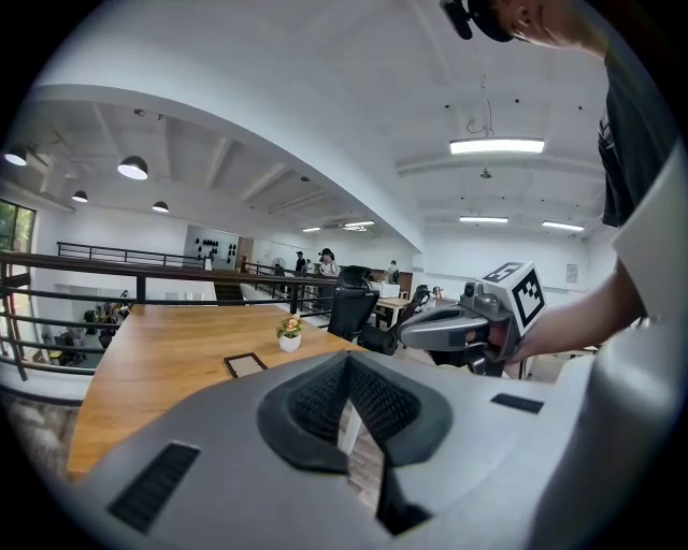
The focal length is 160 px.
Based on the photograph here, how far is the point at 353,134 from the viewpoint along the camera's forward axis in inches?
75.82

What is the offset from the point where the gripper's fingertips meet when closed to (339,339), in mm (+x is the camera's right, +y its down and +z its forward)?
(-35, 303, 711)

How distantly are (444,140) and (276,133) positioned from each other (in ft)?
8.57

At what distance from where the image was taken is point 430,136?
2023 mm

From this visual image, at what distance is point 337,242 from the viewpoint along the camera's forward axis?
6264 mm

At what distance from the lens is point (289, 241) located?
568.2 centimetres

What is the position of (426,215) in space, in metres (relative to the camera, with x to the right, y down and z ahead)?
(2.517, -1.775, 4.524)

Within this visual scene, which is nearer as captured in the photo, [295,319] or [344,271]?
[295,319]

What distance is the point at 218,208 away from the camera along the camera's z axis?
458.9cm

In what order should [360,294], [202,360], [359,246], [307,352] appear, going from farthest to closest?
[359,246] > [360,294] > [307,352] > [202,360]

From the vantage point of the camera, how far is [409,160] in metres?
2.76

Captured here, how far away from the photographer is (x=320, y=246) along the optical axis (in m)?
6.12

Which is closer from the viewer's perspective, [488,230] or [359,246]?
[488,230]

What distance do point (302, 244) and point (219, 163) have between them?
3682 mm

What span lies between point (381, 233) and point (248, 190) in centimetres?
478.8

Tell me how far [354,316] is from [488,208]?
486.6cm

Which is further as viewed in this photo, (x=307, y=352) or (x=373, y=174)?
(x=373, y=174)

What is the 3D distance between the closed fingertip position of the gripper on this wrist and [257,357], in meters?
0.58

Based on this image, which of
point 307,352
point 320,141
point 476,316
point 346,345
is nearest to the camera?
point 476,316

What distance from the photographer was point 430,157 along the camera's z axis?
8.219 ft

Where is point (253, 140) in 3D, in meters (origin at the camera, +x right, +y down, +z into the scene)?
(-0.788, -1.152, 1.056)

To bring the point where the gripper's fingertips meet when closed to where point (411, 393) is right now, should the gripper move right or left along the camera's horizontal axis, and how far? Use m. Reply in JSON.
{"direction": "right", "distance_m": 0.020}

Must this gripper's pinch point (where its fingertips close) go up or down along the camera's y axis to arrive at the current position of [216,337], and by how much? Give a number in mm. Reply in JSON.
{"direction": "down", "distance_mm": 227}

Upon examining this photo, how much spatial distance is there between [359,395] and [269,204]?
656.0 centimetres

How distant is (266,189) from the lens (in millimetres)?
4522

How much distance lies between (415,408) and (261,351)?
67.4 cm

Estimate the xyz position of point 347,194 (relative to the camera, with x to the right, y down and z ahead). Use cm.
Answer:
(4.6, -105.4, 206.0)
